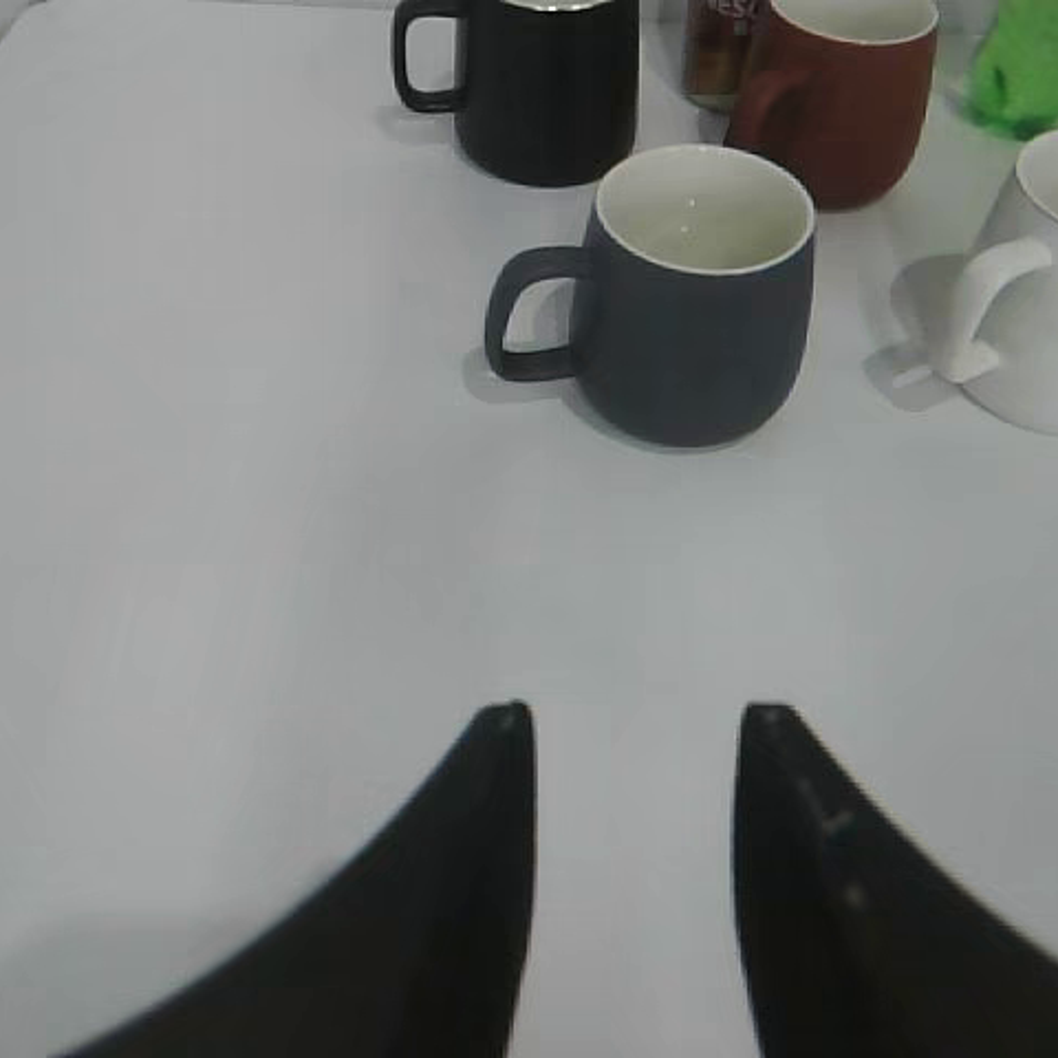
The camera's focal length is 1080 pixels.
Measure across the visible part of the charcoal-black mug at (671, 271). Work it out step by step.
Actual size ≈ 11.1 cm
Edge pixels: (605, 420), (727, 149)
Apparent size = sqrt((727 - 605)^2 + (420 - 149)^2) = 297 px
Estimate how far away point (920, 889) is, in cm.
8.1
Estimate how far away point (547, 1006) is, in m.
0.271
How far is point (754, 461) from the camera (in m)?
0.404
